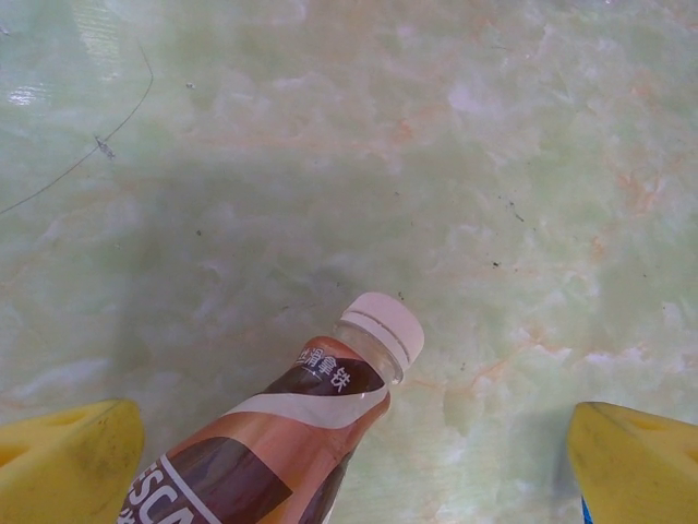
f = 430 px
Operator: What distance is the brown-labelled bottle at (295, 437) from the camera at (cm)? Format: JSON
Robot: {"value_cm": 12.6}
Operator: what is distance of the surface at (356, 397) to the camera
Use cm. Format: JSON
Robot: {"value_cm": 13.9}
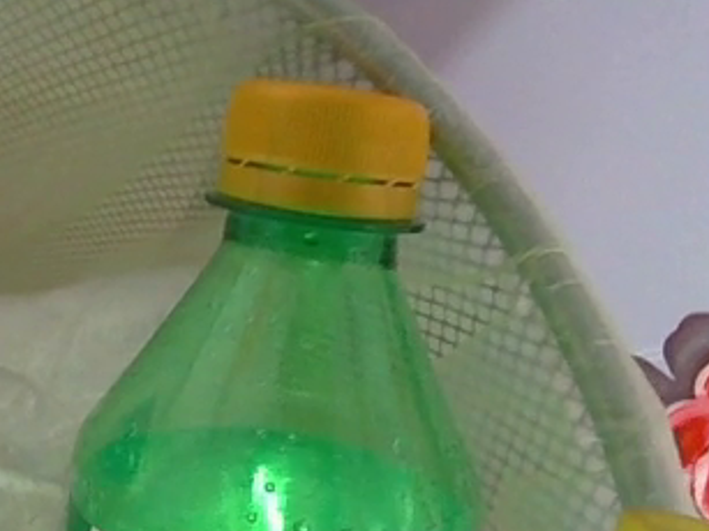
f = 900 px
Operator: What distance is the surface at (49, 259) from the camera at (cm)? Format: JSON
Robot: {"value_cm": 21.9}
Operator: what is distance of the green bottle at (269, 511) to the camera
Use cm. Format: JSON
Robot: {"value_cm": 11.6}
